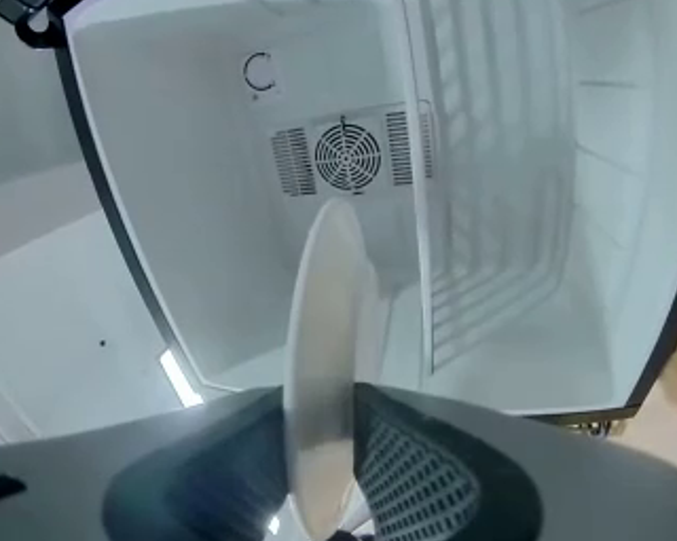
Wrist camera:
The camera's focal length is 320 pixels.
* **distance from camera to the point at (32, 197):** 76.0 centimetres.
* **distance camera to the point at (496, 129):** 30.5 centimetres.
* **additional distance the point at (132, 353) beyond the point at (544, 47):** 238.6 centimetres.
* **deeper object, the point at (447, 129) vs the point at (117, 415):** The point at (117, 415).
